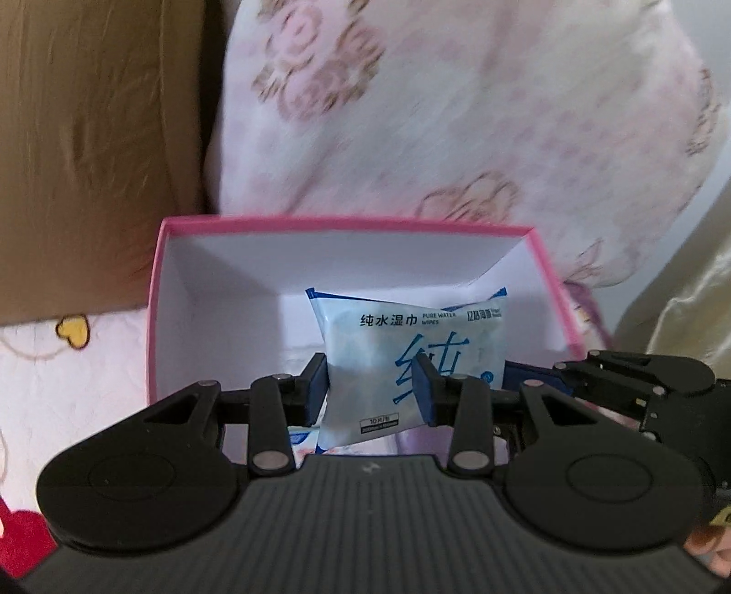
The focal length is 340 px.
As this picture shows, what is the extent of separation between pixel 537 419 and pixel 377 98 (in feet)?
0.559

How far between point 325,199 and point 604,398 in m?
0.207

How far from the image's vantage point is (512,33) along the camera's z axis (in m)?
0.148

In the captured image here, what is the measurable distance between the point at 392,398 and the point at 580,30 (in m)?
0.254

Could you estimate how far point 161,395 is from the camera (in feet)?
0.460

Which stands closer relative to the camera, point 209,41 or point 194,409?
point 194,409

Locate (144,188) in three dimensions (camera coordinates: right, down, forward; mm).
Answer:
(-132, -55, 163)

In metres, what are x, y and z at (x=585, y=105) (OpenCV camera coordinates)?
(0.164, -0.134, 0.195)

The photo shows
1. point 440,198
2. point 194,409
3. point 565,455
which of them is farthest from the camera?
point 440,198

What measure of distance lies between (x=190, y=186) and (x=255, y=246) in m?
0.063

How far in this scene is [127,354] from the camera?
0.715 ft

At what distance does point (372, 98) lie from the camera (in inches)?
6.62

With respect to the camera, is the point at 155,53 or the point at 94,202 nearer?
the point at 155,53

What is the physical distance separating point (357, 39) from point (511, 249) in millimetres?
222

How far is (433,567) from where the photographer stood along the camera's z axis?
0.118 feet

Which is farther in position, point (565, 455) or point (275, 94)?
point (275, 94)

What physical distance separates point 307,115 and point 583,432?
7.26 inches

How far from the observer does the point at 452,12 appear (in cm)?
13.3

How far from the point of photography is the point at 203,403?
79mm

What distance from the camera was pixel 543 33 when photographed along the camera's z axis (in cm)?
14.8

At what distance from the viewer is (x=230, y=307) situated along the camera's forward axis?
0.266 m

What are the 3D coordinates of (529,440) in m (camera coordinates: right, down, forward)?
(0.039, 0.038, 0.069)

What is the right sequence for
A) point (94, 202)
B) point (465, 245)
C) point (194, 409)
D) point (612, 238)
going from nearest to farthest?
point (194, 409), point (94, 202), point (465, 245), point (612, 238)
